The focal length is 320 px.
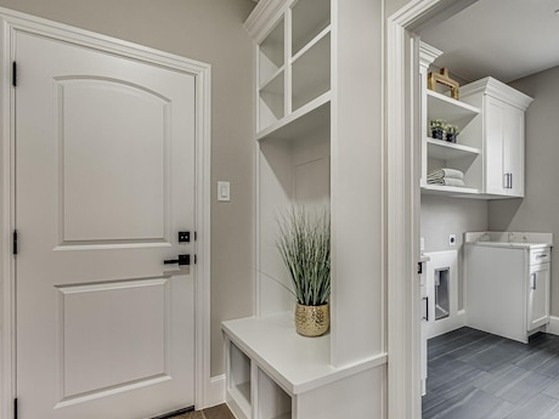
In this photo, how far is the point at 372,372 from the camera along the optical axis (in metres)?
1.35

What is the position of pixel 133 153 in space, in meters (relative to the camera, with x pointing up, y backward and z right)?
(0.29, -1.76, -0.76)

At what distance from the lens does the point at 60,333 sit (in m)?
1.58

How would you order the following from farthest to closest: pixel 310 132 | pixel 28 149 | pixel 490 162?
pixel 490 162 → pixel 310 132 → pixel 28 149

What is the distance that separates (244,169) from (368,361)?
1.33 meters

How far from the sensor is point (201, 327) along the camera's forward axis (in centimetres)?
186

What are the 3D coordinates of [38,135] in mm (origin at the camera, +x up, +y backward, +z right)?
(333, -1583, -1098)

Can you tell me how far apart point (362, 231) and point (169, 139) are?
1.19 meters

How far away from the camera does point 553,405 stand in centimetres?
173

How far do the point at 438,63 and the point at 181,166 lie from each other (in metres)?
2.73

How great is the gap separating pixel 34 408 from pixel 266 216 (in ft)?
4.87

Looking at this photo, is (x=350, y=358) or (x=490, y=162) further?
(x=490, y=162)

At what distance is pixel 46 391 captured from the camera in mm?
1536

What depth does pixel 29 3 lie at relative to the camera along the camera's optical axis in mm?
1620

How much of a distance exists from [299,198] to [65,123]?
131 cm

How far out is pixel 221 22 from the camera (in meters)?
2.06

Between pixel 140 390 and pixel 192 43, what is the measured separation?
198 cm

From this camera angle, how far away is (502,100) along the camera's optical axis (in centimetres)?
298

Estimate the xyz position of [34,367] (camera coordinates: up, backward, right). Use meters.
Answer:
(-0.74, -1.52, -1.13)

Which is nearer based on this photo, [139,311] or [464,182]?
[139,311]

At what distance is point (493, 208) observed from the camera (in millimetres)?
3403

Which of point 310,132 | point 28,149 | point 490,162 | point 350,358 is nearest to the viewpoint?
point 350,358

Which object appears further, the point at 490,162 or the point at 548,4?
the point at 490,162
